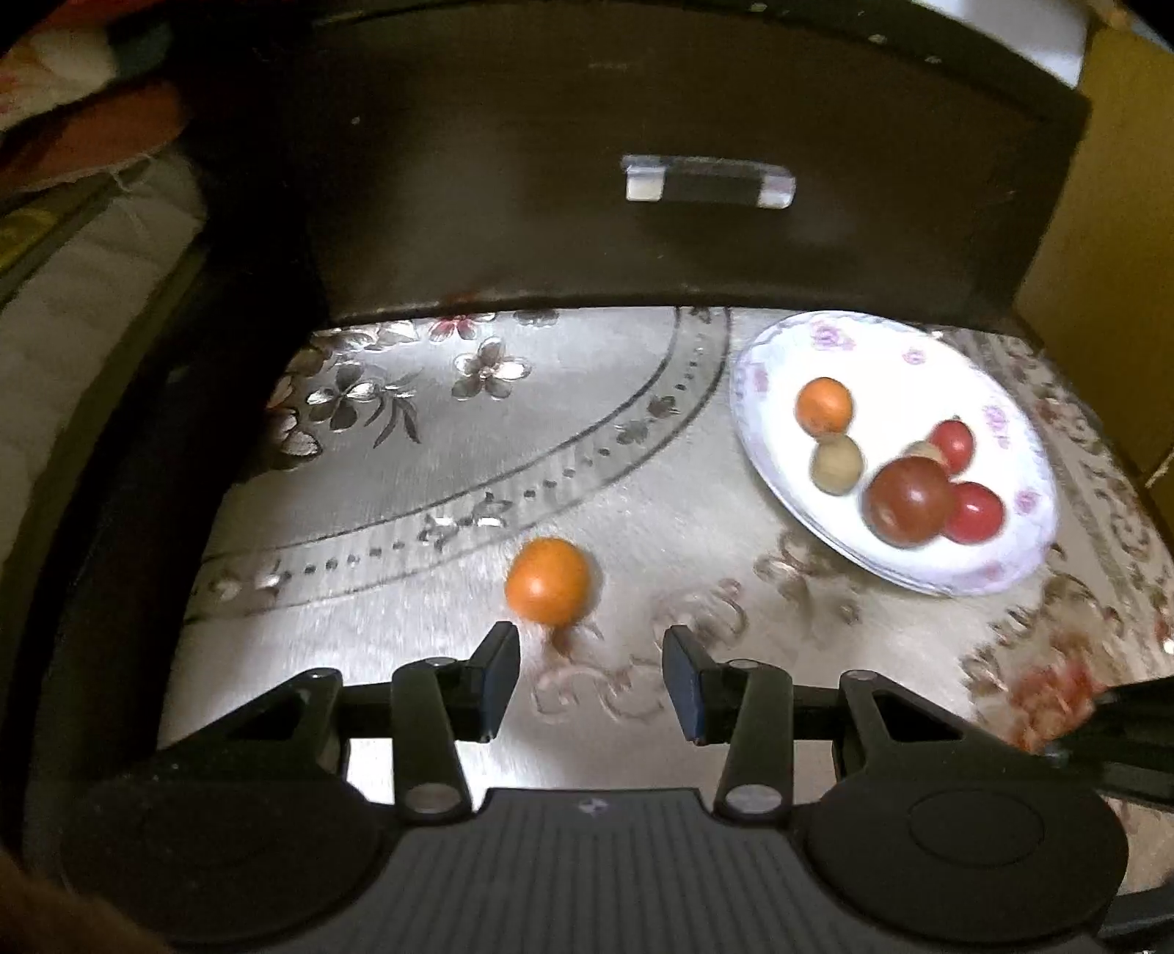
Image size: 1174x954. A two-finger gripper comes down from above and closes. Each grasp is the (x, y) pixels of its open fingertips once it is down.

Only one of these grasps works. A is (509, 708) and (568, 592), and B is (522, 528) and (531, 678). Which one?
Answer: B

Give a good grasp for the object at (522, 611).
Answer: [[481, 600], [615, 592]]

